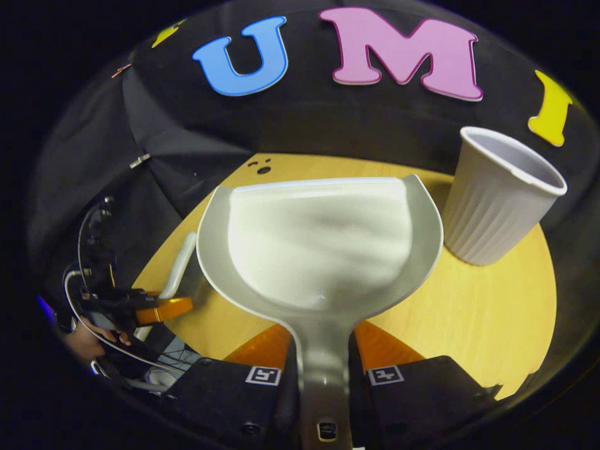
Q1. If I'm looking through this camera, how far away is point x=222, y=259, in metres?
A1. 0.155 m

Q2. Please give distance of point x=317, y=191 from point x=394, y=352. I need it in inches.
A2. 6.0 in

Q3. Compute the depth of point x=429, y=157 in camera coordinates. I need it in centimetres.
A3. 49.3 cm

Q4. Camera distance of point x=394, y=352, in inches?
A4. 2.9 in

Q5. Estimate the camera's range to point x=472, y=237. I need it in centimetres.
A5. 25.4 cm

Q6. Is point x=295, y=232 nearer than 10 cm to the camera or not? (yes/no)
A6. no

